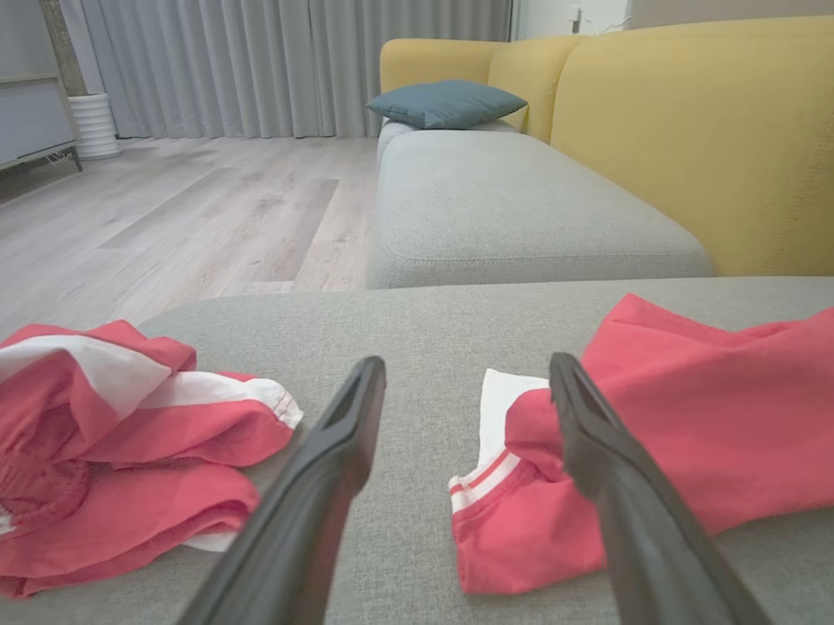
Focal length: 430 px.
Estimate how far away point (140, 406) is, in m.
0.24
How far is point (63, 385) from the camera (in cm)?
18.4
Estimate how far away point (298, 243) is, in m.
1.52
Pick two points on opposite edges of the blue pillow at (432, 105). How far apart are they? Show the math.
Physical size ≈ 65.2 cm
Opposite edges: (367, 105), (526, 105)
Apparent size = 526 - 367 = 159 px
